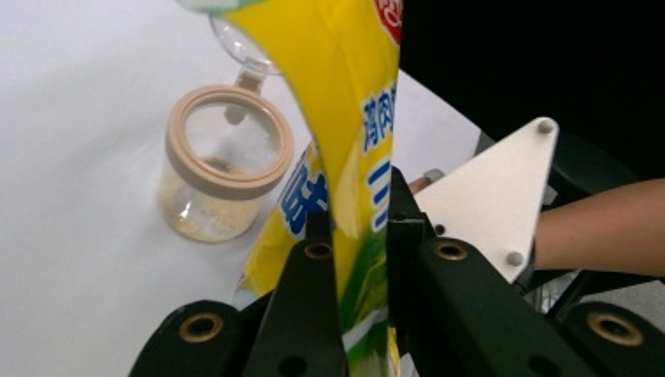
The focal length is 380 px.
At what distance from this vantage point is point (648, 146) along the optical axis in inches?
29.11

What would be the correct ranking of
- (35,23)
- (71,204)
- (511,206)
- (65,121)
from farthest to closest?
(35,23), (65,121), (71,204), (511,206)

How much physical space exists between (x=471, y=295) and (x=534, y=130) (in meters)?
0.118

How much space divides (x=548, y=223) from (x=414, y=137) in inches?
7.58

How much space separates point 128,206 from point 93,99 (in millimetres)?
102

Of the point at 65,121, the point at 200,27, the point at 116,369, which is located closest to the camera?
the point at 116,369

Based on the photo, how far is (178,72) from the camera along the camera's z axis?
35.6cm

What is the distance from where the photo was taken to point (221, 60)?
386 mm

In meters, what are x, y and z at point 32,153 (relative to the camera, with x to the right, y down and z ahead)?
(-0.217, -0.025, 0.267)

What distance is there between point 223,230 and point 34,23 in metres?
0.244

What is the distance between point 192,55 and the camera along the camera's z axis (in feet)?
1.222

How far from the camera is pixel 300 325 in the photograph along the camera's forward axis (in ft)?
0.190

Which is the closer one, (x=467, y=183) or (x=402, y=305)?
(x=402, y=305)

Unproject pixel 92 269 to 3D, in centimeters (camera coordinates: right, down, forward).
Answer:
(-16.1, 5.4, 24.9)

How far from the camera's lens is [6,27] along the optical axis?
0.304 meters

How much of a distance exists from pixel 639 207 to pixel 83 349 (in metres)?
0.396

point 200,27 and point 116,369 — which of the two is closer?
point 116,369

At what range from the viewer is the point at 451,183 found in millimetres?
155

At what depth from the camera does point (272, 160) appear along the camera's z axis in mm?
260

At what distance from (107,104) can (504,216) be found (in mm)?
311

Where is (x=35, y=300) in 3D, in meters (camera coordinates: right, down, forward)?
(-0.183, 0.069, 0.229)

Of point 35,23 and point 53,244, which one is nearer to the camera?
point 53,244

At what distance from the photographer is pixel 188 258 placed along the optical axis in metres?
0.280
